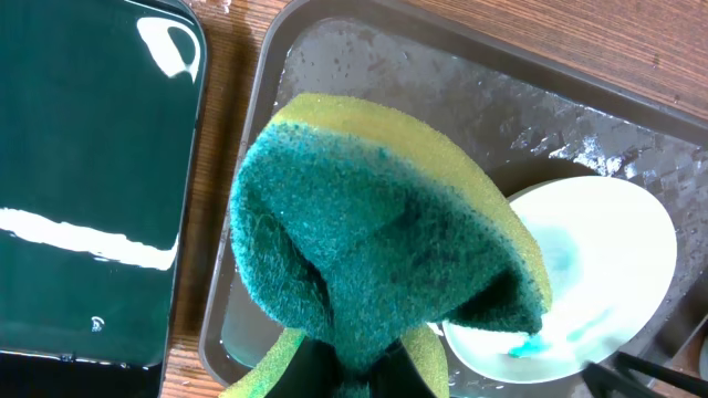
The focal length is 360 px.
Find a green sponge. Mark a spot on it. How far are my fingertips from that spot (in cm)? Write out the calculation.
Where the fingertips would meet: pixel (351, 327), depth ~ 9.5 cm
Green sponge: pixel (384, 244), depth ~ 7.0 cm
Forward = object depth - fingertip depth = 7.0 - 9.5 = -2.5 cm
Right of the fingertips ~ 0.7 cm
Down from the fingertips ~ -2.5 cm
Straight-line distance = sqrt(forward**2 + right**2 + down**2) = sqrt((-2.5)**2 + 0.7**2 + (-2.5)**2) = 3.6 cm
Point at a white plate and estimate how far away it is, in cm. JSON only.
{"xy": [599, 224], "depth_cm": 27.2}
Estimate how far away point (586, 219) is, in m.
0.269
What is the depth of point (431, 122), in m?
0.235
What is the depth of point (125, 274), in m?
0.248
